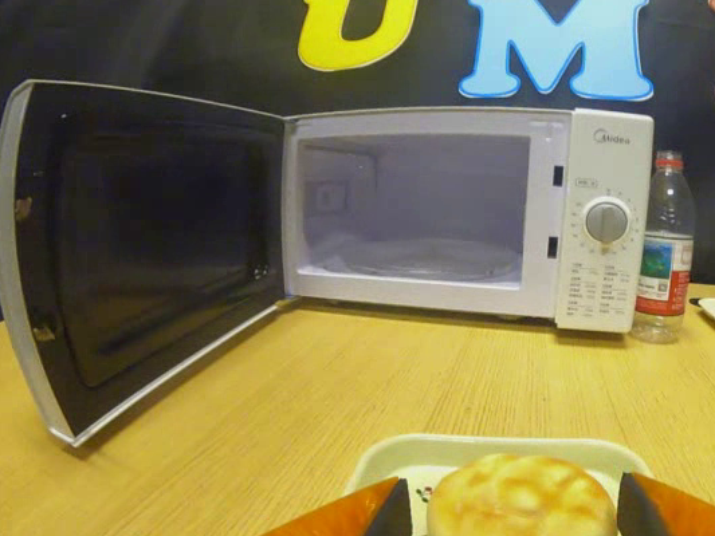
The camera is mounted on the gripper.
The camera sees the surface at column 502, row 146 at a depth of 41 centimetres.
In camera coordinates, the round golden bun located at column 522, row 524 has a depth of 11 centimetres.
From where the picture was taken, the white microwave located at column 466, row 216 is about 47 centimetres away.
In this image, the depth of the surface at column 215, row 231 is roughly 40 centimetres.
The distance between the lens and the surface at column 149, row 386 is 31 centimetres.
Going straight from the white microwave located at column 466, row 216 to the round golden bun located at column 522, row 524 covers 39 centimetres.
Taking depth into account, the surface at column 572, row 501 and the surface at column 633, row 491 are 2 centimetres apart.
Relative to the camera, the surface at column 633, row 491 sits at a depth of 10 centimetres.
